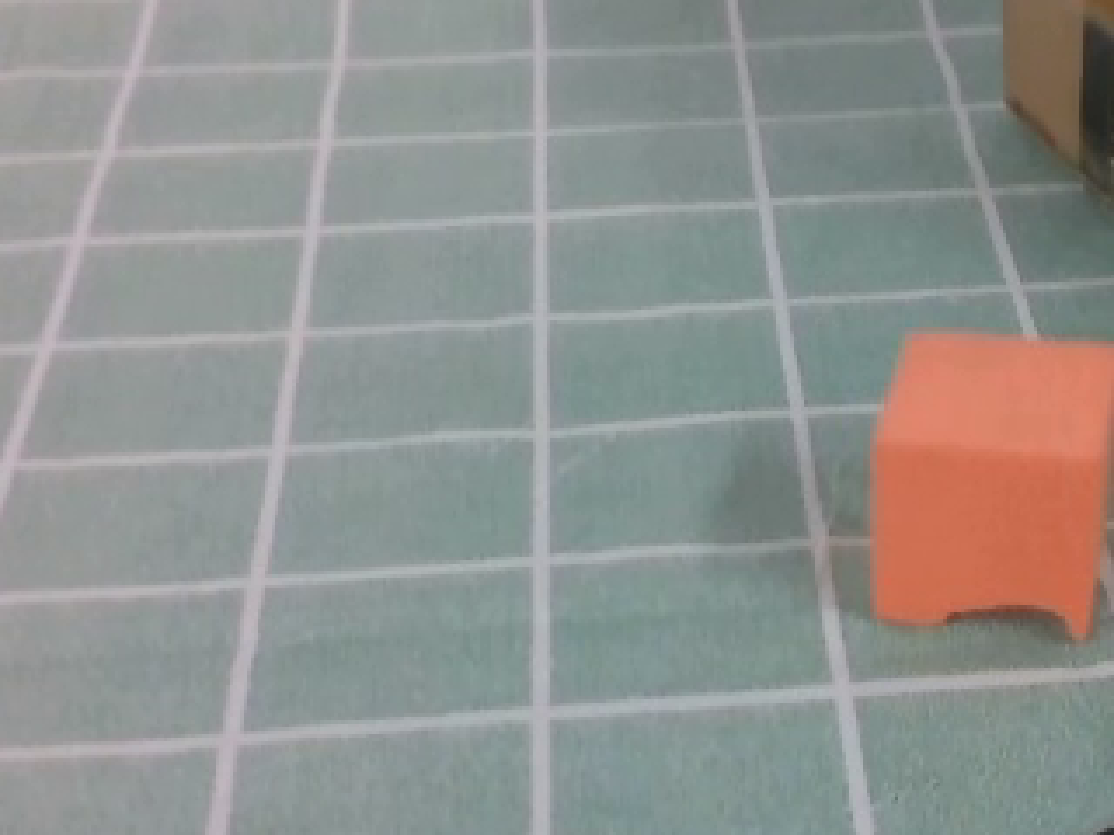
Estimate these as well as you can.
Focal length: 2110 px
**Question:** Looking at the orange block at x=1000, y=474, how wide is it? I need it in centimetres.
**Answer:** Somewhere near 3.7 cm.

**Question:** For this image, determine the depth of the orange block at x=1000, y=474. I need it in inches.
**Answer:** 12.9 in or so.

